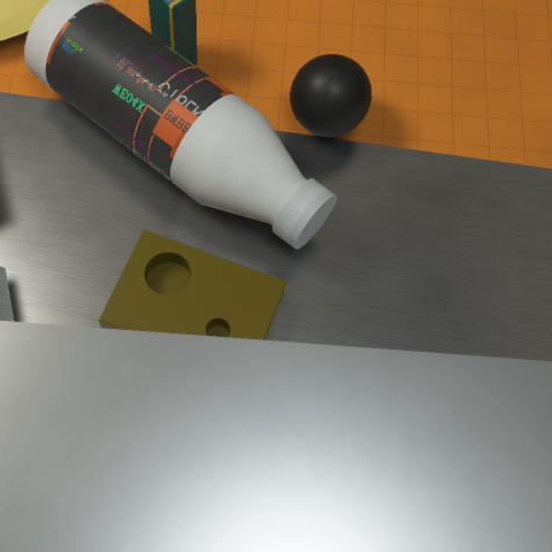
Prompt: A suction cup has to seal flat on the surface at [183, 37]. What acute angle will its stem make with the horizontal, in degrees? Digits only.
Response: 0

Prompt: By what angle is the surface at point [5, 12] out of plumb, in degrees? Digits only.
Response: 89

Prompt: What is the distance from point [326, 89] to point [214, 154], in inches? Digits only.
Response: 3

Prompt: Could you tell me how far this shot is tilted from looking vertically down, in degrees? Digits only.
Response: 24

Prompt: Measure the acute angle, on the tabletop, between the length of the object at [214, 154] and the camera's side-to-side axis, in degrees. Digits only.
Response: 39

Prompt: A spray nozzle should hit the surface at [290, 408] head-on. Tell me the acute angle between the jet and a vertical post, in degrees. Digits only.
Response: 0

